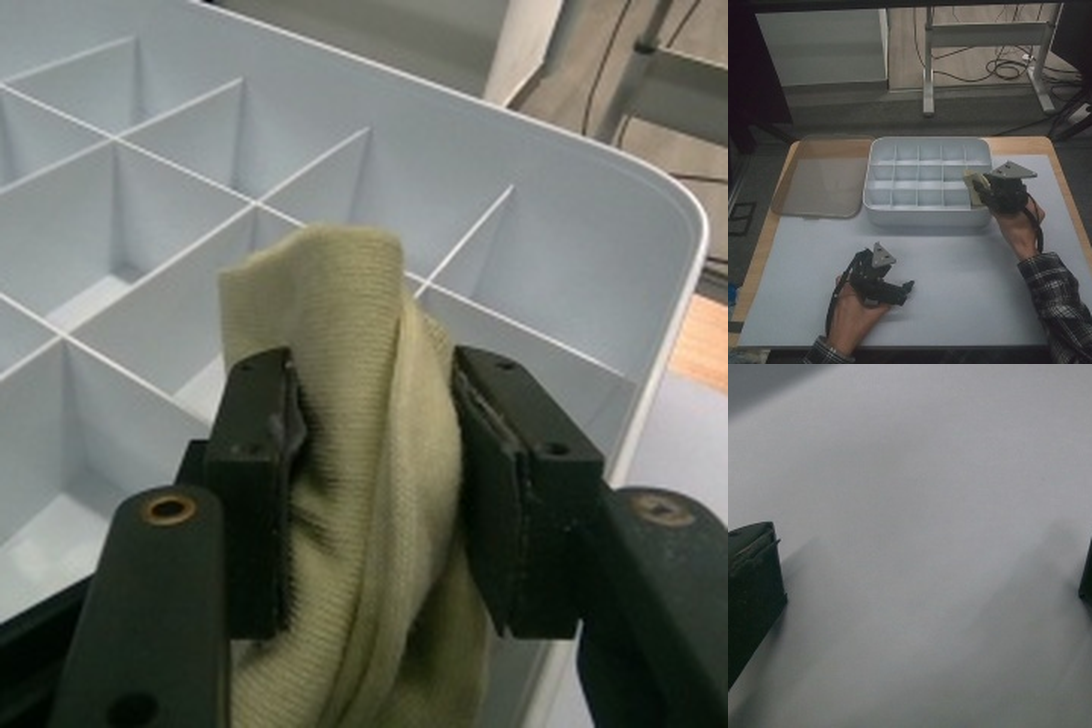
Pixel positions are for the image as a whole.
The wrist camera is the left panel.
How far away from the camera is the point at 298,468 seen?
0.294 feet

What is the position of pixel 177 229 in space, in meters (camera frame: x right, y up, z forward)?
(-0.067, 0.048, 0.232)

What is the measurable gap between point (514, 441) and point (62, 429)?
0.430 ft

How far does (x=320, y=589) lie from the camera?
0.082 meters

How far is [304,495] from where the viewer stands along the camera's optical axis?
87 mm

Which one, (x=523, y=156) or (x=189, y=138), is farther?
(x=189, y=138)

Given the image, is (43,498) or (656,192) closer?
(43,498)

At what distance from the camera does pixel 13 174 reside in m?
0.260

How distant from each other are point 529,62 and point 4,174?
83.96 inches

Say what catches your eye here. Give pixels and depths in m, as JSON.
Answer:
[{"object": "yellow-green cloth", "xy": [362, 456], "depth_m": 0.087}]

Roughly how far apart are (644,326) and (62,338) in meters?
0.180

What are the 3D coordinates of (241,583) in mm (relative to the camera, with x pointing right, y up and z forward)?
(-14, -26, 76)

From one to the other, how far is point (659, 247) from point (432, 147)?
0.288 feet

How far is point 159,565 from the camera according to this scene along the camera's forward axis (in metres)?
0.060

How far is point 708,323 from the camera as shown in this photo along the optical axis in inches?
13.05

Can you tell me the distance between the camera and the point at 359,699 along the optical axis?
8.3 cm

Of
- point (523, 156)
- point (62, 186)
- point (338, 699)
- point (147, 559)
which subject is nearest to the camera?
point (147, 559)

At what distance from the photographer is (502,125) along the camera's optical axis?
0.233 m
